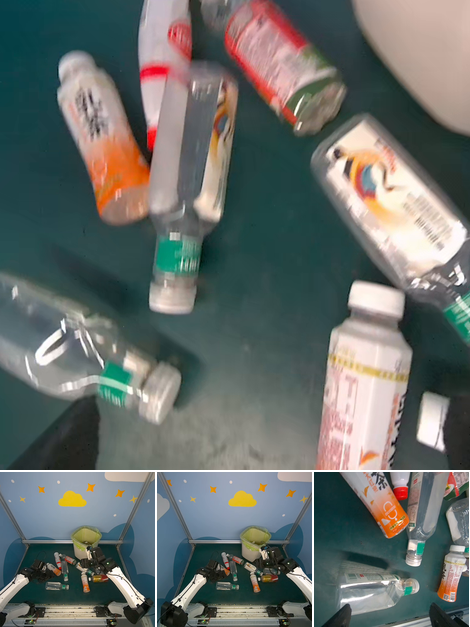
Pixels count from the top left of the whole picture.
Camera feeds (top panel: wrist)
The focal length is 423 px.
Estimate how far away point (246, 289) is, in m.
0.388
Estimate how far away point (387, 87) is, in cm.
39.8
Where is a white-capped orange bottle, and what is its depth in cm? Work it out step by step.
Pixel: (362, 432)
Edges: (320, 430), (395, 440)
Apparent size = √((395 − 320)² + (440 − 430)²) = 76 px
True size ≈ 5.1 cm
Depth = focal length × true size ÷ apparent size = 423 × 5.1 ÷ 76 = 28.4 cm
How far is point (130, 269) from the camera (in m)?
0.429
